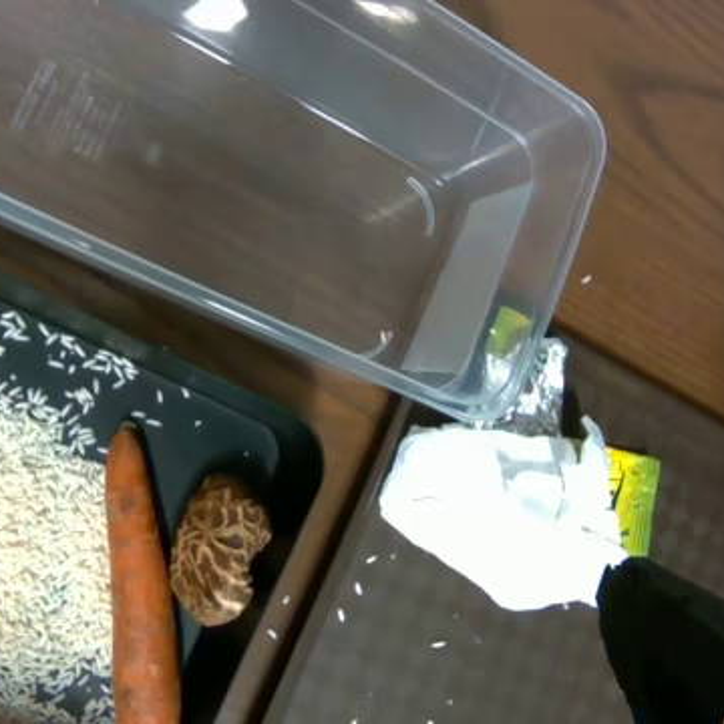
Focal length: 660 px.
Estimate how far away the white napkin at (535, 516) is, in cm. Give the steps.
Real size ≈ 10.9 cm
Edges: (392, 526), (614, 511)
Apparent size = √((614 − 392)² + (526 − 511)²) = 223 px
Depth = focal length × real size ÷ apparent size = 660 × 10.9 ÷ 223 = 32.3 cm
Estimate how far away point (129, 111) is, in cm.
29.6
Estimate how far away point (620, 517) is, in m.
0.35
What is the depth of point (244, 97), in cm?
31.0
